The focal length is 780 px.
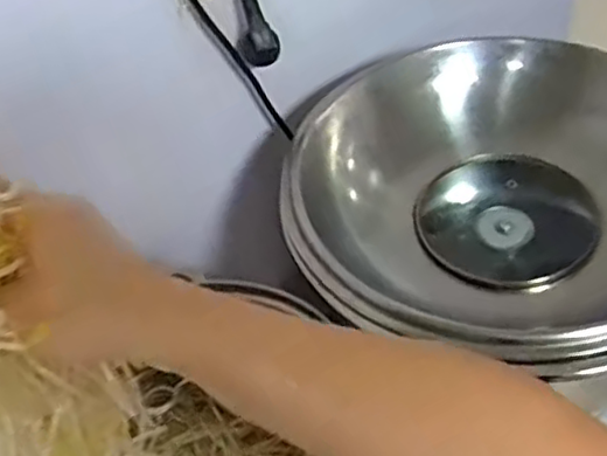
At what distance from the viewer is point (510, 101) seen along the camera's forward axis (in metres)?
0.711

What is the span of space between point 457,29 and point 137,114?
0.712 metres

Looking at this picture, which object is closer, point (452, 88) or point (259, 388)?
point (259, 388)

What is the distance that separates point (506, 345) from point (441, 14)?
0.859m

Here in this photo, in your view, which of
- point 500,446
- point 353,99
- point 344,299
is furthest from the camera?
point 353,99

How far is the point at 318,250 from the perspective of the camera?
605 mm

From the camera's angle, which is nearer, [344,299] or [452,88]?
[344,299]

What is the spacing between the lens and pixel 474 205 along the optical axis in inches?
28.92

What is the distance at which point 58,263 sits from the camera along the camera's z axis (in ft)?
1.154

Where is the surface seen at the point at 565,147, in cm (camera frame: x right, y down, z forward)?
(24.0, -7.3, 69.5)

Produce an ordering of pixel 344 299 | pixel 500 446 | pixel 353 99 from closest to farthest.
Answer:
pixel 500 446
pixel 344 299
pixel 353 99

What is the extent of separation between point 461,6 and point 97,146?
0.751m

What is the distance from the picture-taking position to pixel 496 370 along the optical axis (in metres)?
0.354

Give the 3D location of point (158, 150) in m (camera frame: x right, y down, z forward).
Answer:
(-0.133, -0.072, 0.739)

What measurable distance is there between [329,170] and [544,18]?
2.207ft

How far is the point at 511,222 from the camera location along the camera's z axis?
69.9 centimetres

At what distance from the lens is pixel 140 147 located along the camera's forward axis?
73.2cm

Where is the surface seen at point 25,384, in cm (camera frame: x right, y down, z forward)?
(-12.1, 6.8, 36.3)

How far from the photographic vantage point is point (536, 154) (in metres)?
0.723

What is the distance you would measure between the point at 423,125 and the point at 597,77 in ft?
0.517

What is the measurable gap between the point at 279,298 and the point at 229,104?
0.206m

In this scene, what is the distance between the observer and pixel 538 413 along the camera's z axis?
344 mm

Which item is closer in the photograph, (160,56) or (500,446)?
(500,446)
